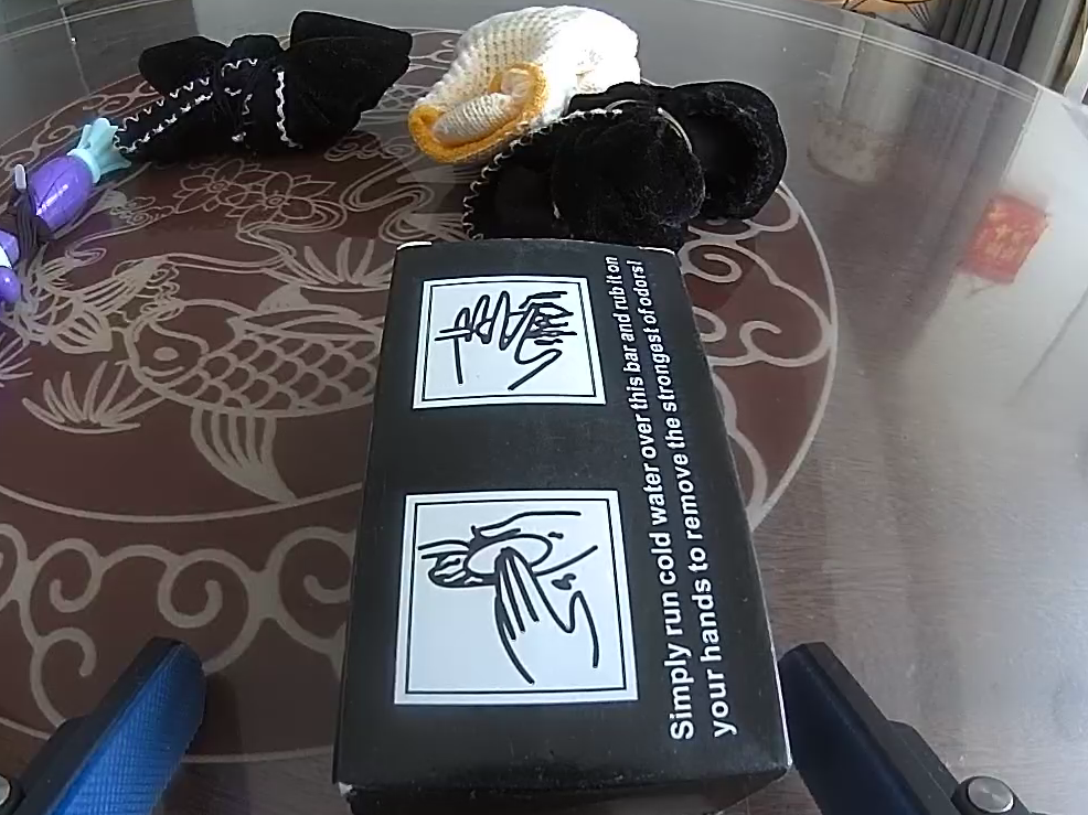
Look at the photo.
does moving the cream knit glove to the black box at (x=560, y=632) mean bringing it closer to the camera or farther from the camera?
Closer
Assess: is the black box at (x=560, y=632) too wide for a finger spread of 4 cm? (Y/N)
Y
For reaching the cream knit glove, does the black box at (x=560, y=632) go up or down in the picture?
Up
